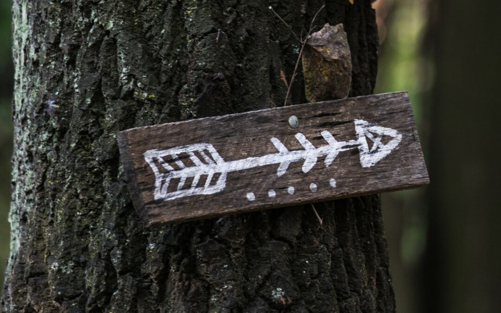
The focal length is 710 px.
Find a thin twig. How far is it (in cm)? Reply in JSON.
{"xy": [300, 55], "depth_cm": 87.5}
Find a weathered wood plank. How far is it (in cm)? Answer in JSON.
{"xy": [271, 159], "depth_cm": 83.1}
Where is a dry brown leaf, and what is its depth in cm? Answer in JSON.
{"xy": [326, 64], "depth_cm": 86.4}
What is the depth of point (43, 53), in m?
0.921
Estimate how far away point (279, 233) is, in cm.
86.4
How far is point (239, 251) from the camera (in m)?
0.846
